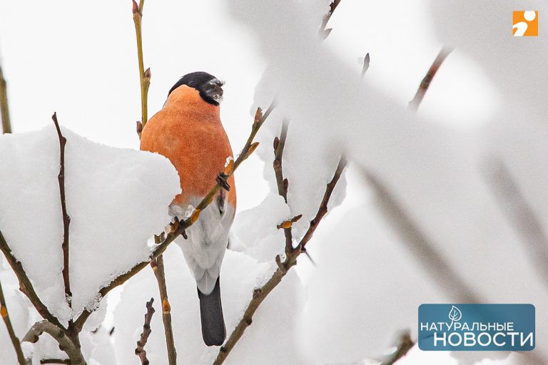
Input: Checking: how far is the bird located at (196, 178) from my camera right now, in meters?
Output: 0.495
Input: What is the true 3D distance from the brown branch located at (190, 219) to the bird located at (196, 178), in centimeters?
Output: 8.1
